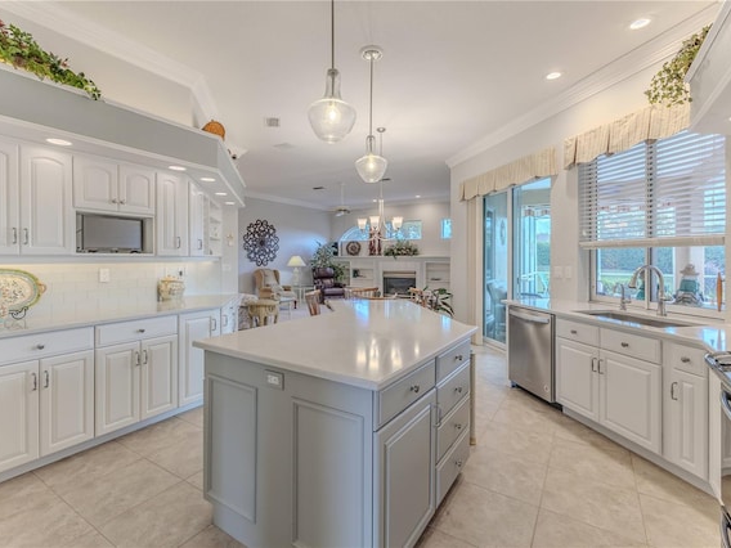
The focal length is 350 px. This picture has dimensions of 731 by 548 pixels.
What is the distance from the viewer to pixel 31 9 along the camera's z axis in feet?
7.54

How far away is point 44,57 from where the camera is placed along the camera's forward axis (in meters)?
2.17

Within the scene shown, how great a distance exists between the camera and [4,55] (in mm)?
2009

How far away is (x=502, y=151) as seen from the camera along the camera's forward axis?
467cm

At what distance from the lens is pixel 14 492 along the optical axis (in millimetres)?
2042

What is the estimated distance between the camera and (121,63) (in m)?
2.78

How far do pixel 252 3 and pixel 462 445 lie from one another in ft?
10.3

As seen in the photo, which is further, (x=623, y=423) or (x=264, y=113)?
(x=264, y=113)

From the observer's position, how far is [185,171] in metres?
3.23

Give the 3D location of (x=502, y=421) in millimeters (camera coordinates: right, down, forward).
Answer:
(1179, 1270, 3017)

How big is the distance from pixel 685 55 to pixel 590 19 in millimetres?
693

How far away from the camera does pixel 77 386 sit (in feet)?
7.79

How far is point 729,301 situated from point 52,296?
481cm

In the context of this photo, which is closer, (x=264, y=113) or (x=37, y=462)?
(x=37, y=462)

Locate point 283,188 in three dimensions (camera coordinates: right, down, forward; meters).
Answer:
(-1.97, -2.06, 8.38)

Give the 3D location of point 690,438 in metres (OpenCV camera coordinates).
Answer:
(1.90, 0.96, 2.06)

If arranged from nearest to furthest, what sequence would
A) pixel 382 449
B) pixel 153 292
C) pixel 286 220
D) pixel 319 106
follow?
pixel 382 449, pixel 319 106, pixel 153 292, pixel 286 220

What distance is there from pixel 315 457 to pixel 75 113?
2.69 m

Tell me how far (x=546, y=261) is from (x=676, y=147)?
6.08 feet

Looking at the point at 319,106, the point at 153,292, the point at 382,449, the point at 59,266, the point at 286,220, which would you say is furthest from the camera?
the point at 286,220

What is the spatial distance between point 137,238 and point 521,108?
13.7ft

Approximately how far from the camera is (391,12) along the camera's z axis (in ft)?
7.90

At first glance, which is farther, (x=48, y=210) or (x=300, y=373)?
(x=48, y=210)
